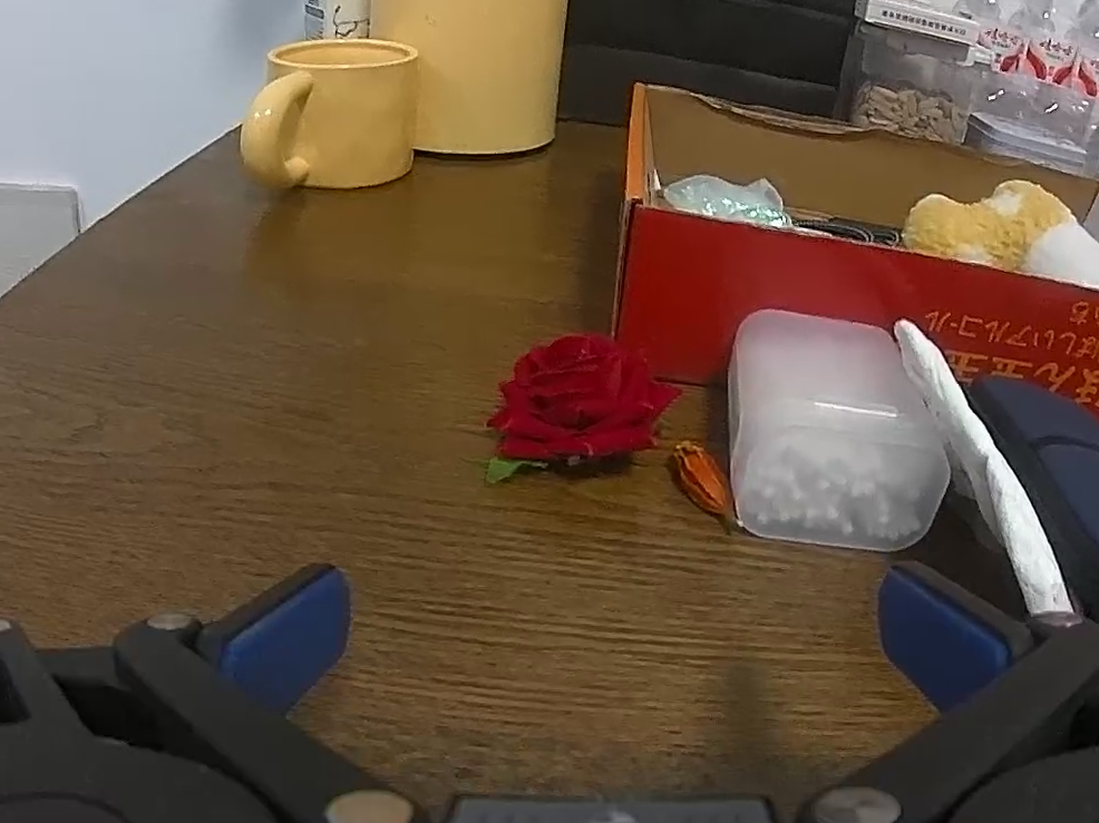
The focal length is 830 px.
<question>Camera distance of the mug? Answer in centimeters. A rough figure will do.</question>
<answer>45</answer>
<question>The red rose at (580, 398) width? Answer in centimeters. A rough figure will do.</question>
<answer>6</answer>
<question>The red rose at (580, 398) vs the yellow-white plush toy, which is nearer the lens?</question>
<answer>red rose</answer>
